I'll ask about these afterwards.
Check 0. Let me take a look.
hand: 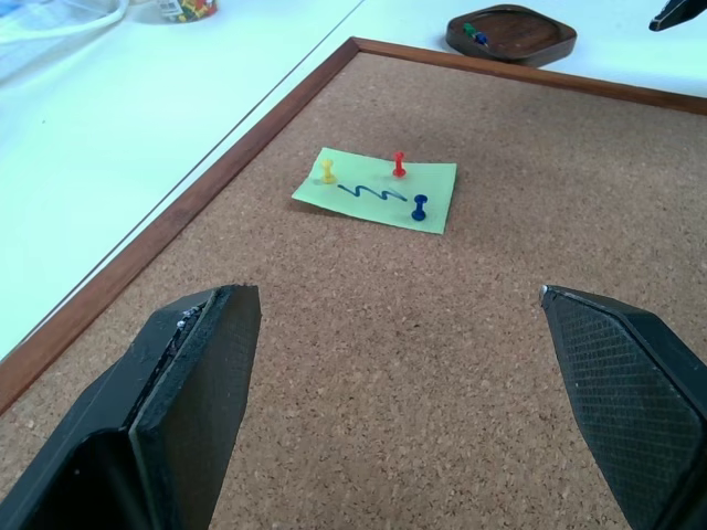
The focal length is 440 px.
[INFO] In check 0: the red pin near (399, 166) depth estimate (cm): 24.2
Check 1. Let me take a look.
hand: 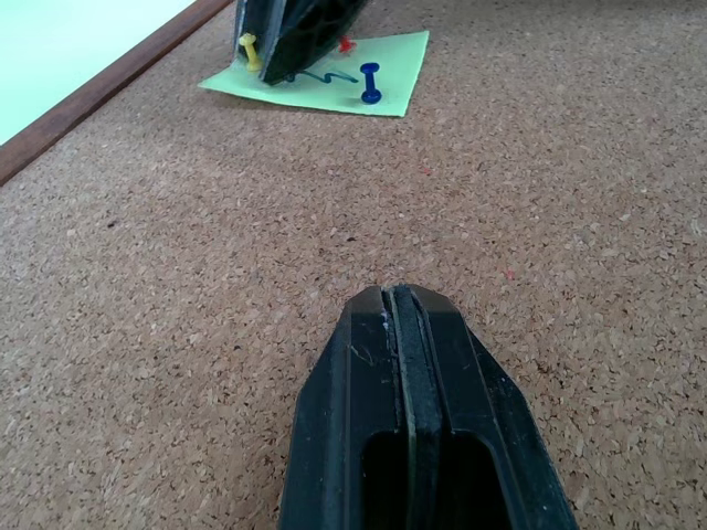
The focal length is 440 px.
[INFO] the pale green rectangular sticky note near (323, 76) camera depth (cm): 17.2
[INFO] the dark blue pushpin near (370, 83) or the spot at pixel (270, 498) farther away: dark blue pushpin near (370, 83)
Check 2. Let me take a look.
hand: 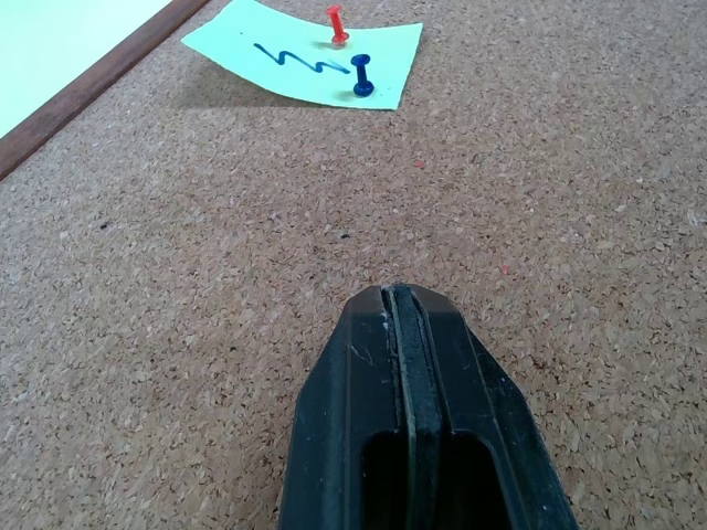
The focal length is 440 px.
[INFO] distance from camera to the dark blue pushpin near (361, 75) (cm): 15.3
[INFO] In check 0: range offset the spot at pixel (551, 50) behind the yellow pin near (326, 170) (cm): 9.5
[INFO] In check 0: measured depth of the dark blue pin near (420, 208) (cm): 22.3
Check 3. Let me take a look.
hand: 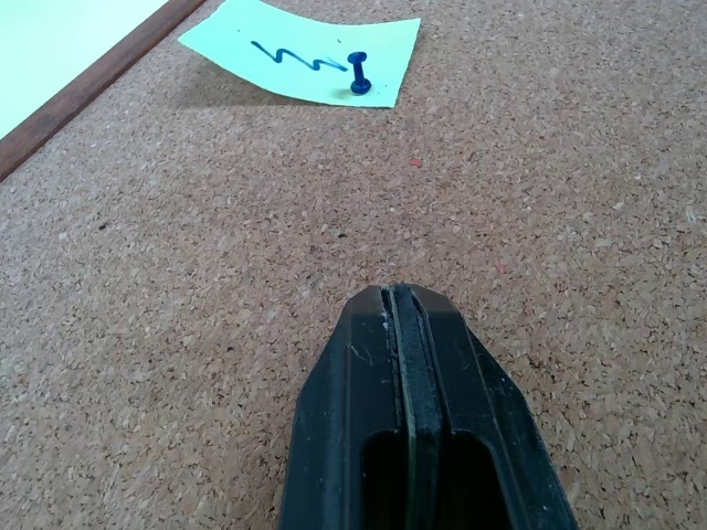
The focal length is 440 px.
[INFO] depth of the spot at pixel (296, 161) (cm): 14.3
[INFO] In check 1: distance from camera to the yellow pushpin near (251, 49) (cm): 17.2
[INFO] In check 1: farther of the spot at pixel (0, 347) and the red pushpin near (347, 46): red pushpin near (347, 46)
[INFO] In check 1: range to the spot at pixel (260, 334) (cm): 10.9
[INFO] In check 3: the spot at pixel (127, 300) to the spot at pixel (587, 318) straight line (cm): 11.9
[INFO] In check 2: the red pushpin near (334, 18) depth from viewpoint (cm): 17.0
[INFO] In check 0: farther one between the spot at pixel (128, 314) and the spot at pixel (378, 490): spot at pixel (128, 314)
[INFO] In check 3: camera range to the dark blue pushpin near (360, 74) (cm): 15.4
